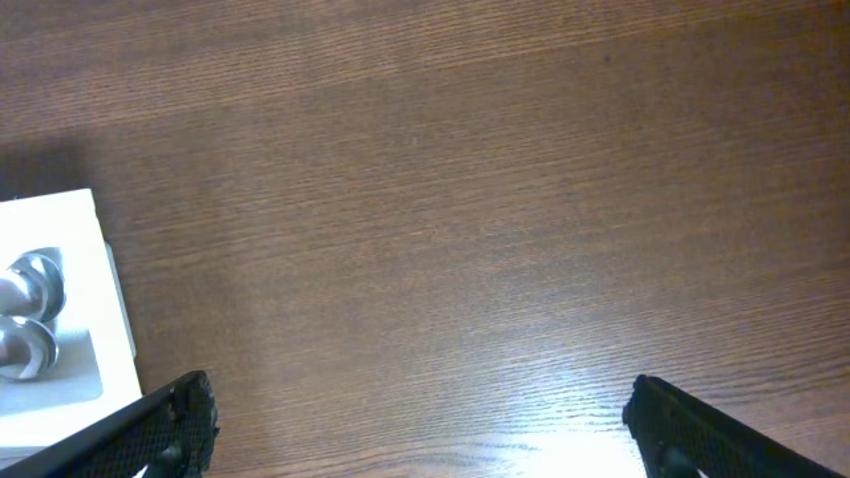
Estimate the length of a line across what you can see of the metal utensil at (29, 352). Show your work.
Actual size ≈ 3.5 cm
Endpoints: (29, 319), (29, 377)
Size in pixels = 377 − 319 = 58 px
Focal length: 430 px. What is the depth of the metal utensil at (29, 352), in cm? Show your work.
Distance = focal length × actual size / size in pixels = 430 × 3.5 / 58 = 25.9 cm
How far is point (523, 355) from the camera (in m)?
0.299
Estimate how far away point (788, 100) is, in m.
0.300
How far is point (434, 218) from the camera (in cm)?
29.3
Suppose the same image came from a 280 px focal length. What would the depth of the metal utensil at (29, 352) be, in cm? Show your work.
Distance = focal length × actual size / size in pixels = 280 × 3.5 / 58 = 16.9 cm
